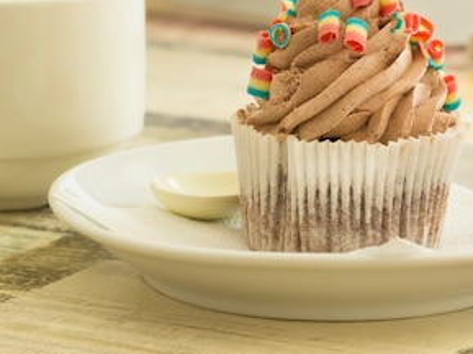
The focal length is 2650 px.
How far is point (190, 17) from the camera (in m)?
1.182
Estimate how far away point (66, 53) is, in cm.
87.1
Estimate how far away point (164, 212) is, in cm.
83.4
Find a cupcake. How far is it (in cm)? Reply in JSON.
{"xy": [347, 120], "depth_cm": 79.8}
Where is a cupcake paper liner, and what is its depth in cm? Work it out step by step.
Location: (342, 190)
Endpoints: (241, 194), (449, 186)
Size in the image = √((449 - 241)² + (194 - 186)²) = 208 px
Real size ≈ 6.3 cm
Distance = focal length · real size / size in the image = 2650 · 6.3 / 208 = 80.3 cm
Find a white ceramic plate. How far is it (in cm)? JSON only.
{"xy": [295, 269], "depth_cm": 76.9}
